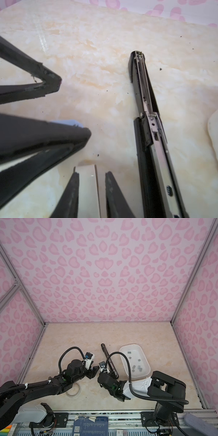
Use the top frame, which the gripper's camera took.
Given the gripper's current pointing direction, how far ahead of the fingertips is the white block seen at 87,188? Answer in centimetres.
About 1.1 centimetres.

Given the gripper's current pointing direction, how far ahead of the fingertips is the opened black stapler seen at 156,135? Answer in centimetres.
About 6.0 centimetres.

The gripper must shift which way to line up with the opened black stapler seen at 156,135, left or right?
Right, that's it.

